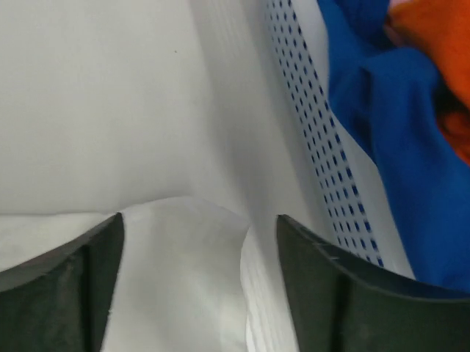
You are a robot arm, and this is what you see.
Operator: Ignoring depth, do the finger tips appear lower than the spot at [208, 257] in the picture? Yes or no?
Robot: no
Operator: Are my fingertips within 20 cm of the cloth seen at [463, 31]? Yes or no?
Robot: yes
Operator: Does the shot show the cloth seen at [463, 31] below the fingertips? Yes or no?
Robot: no
